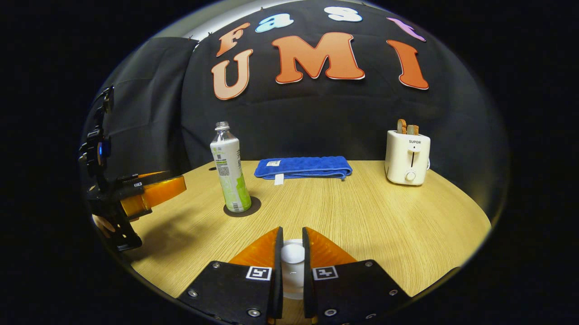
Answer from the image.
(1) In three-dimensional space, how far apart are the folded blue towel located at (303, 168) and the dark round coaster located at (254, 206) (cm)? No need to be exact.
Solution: 26 cm
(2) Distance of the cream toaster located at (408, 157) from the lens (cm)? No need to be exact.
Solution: 30 cm
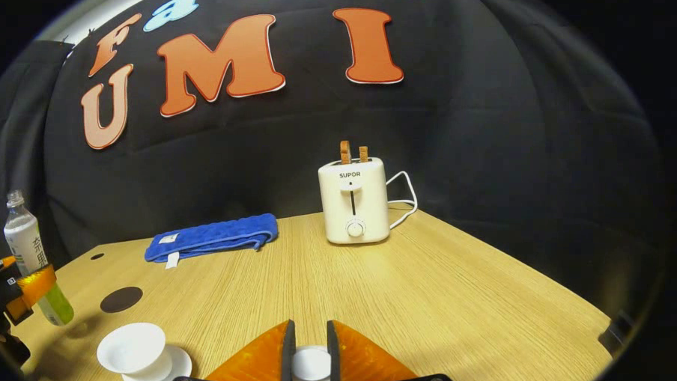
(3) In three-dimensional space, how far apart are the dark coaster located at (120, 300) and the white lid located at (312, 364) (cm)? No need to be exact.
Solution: 41 cm
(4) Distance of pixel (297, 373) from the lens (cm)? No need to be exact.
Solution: 8 cm
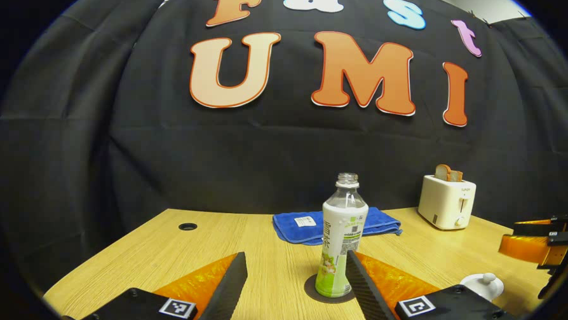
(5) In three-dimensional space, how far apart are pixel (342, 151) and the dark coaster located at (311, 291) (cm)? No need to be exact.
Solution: 46 cm
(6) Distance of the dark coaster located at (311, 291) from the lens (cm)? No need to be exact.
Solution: 26 cm
